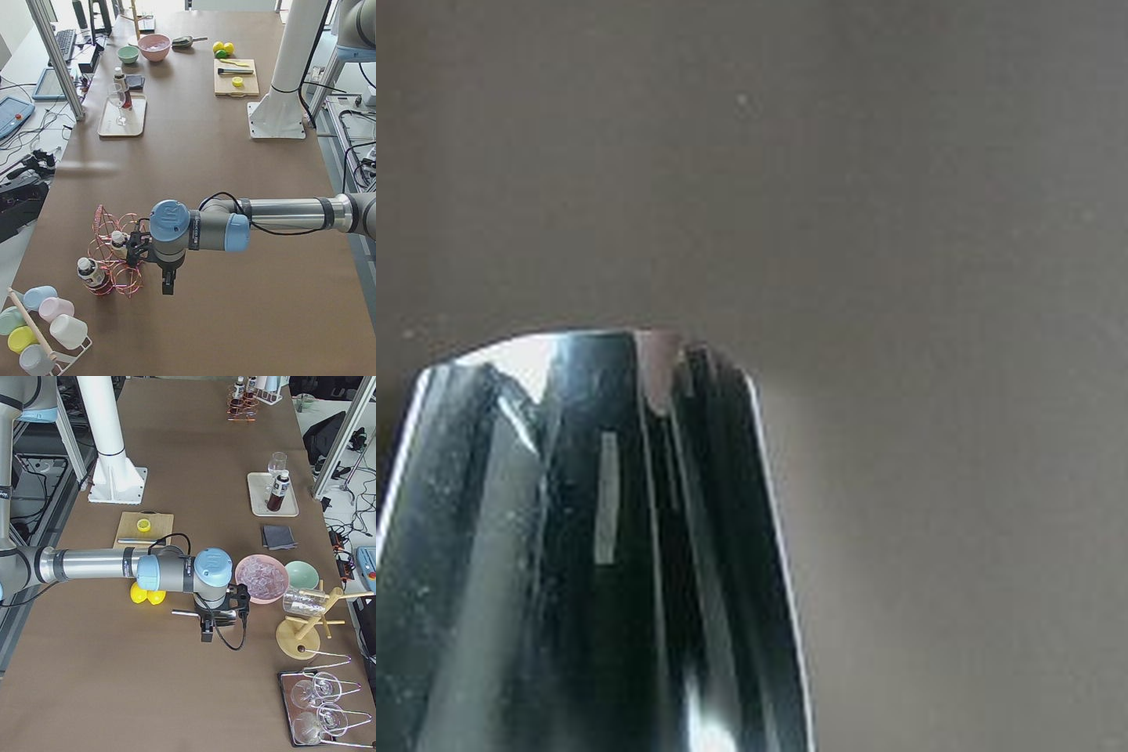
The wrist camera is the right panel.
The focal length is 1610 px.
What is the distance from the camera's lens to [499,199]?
14.62 inches

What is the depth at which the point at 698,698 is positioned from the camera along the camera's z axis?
32.9 centimetres

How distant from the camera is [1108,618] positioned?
1.108 ft

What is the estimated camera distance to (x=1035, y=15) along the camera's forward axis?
1.159 feet

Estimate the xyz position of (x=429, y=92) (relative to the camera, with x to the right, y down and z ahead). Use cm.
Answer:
(-7.0, -6.2, 37.7)

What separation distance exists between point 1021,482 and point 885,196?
0.226 feet

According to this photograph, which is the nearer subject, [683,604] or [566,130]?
[683,604]

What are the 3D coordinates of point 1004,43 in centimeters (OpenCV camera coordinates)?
(5.5, -7.2, 35.4)

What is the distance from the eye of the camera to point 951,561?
34.5 centimetres

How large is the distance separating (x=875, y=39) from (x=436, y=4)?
0.097 meters

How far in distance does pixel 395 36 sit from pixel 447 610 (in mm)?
130

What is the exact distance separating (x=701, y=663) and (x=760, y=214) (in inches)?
3.91

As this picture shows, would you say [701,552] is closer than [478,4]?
Yes

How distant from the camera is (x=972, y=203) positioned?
1.155ft

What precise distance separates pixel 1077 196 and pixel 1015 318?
0.097 feet

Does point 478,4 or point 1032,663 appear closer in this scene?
point 1032,663

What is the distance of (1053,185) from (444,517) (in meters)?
0.146

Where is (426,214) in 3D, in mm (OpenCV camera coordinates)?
(-70, -35, 374)

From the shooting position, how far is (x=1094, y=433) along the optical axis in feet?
1.123

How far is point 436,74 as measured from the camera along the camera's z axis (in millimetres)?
377

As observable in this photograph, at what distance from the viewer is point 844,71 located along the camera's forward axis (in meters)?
0.360
